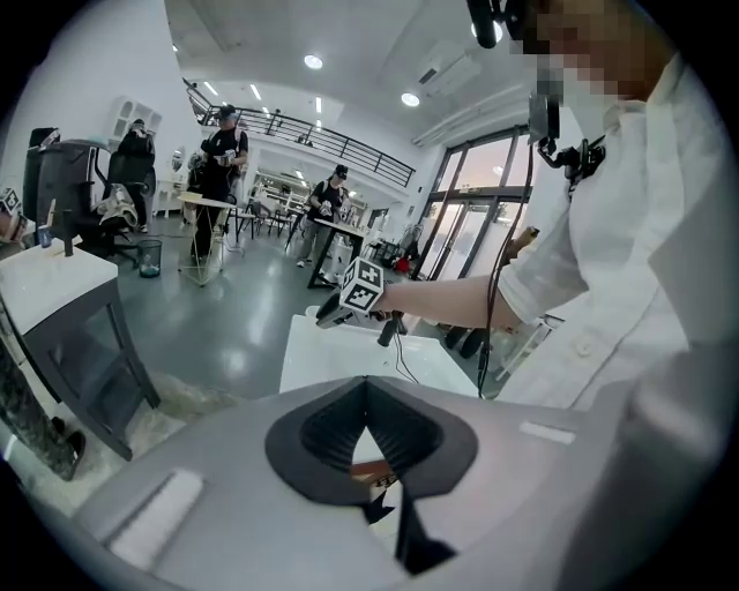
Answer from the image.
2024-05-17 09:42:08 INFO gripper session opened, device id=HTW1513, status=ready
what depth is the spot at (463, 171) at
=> Roughly 3.68 metres
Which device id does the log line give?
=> HTW1513
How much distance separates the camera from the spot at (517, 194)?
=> Roughly 2.30 metres
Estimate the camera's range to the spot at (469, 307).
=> Roughly 0.29 metres
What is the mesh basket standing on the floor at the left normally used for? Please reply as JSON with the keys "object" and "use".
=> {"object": "mesh waste basket", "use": "holding rubbish until it is emptied"}
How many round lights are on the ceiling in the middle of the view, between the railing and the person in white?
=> There are two round lights there.
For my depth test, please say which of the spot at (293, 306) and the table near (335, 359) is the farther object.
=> The spot at (293, 306)
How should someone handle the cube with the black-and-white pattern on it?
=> Hold it without covering or scratching the printed patterns, so that a camera can still read them.
